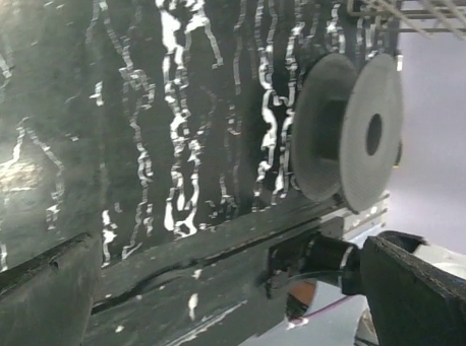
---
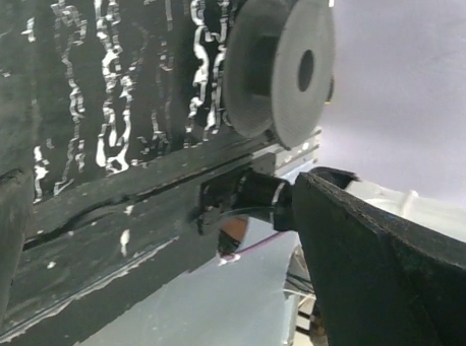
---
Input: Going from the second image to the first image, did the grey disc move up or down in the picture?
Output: down
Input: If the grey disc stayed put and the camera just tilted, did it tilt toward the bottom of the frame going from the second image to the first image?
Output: no
